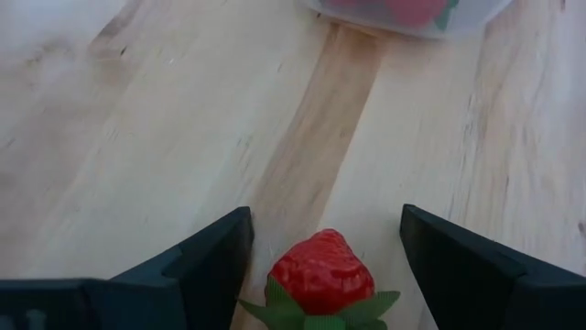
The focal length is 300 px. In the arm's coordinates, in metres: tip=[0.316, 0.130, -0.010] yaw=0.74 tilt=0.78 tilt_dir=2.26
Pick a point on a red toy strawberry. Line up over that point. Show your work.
Red toy strawberry: at (320, 294)
Spot straight below the gripper: (323, 219)
Error right in the picture ≈ -0.006 m
Error up in the picture ≈ -0.026 m
Picture right, in the arm's axes = (cos(yaw), sin(yaw)) = (cos(0.74), sin(0.74)) = (0.738, 0.674)
Picture up, in the arm's axes = (-sin(yaw), cos(yaw)) = (-0.674, 0.738)
Move = error right × picture right + error up × picture up = -0.006 × (0.738, 0.674) + (-0.026) × (-0.674, 0.738) = (0.013, -0.023) m
Target = tip + move = (0.316, 0.130) + (0.013, -0.023) = (0.329, 0.107) m
Length of the move = √(0.013² + (-0.023)²) = 0.026 m
Lined up already (within 0.02 m)? 0.026 ≥ 0.02, so no
